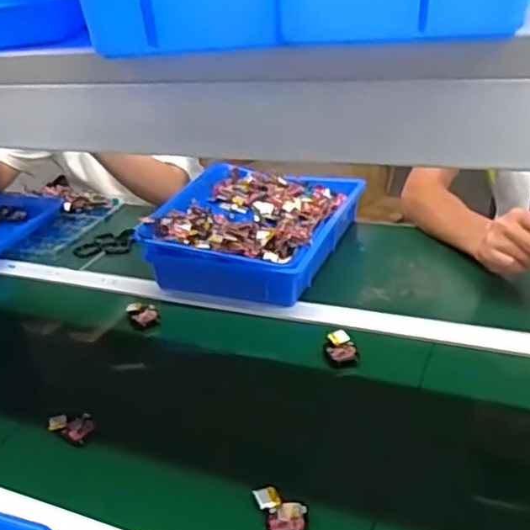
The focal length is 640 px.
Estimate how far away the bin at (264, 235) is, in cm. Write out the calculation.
Opposite edges: (143, 220), (338, 245)
Actual size ≈ 31.5 cm
Size in pixels = √((338 − 143)² + (245 − 220)²) = 197 px
Depth = focal length × actual size / size in pixels = 640 × 31.5 / 197 = 102.3 cm
